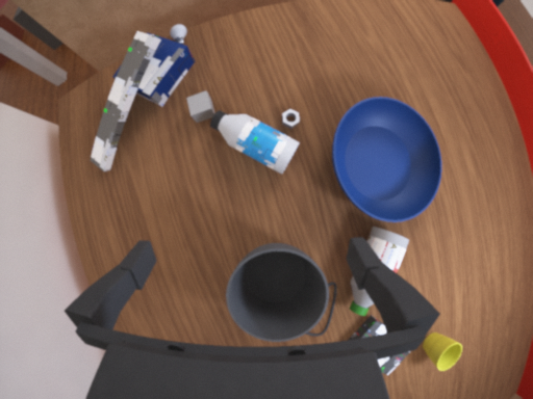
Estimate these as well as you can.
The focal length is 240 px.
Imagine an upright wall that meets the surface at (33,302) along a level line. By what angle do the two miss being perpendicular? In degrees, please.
90
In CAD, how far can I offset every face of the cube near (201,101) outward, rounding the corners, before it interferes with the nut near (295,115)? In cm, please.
11.0
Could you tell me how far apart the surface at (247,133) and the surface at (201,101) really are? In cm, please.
10.0
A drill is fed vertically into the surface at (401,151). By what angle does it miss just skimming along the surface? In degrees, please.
89
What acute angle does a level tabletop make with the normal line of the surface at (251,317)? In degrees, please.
4
